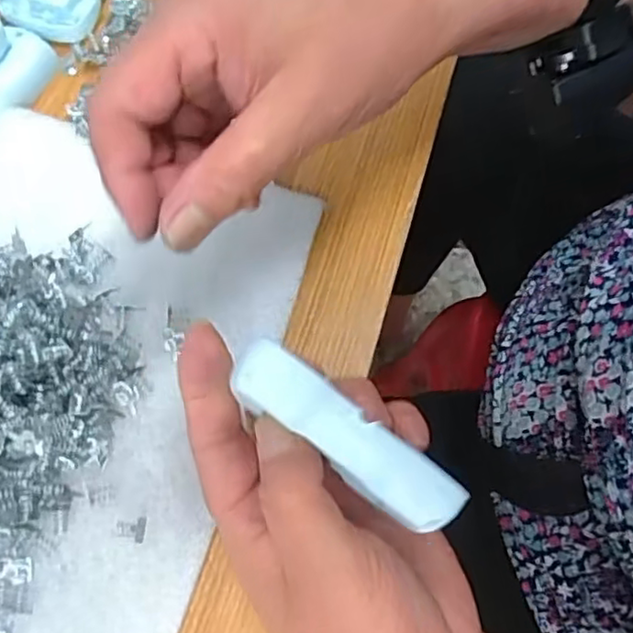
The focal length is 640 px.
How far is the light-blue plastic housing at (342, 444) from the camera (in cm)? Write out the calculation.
Edge pixels: (240, 361), (456, 519)
Real span ≈ 8.3 cm
Span in pixels = sqrt((456 - 240)^2 + (519 - 361)^2) = 268 px
Distance = focal length * real span / span in pixels = 640 * 8.3 / 268 = 19.8 cm
